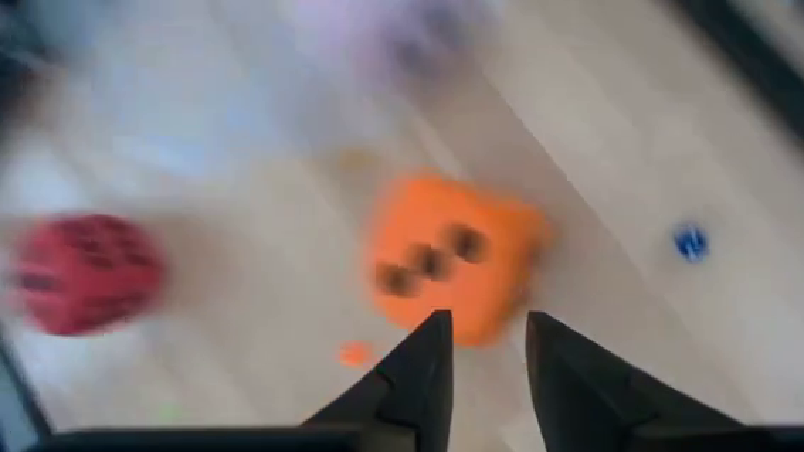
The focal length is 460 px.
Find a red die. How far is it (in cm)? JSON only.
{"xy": [90, 268], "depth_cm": 36.3}
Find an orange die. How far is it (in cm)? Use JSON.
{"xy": [458, 240], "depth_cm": 22.6}
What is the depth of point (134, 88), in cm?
41.7
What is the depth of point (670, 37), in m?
0.253
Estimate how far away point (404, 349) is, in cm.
8.3
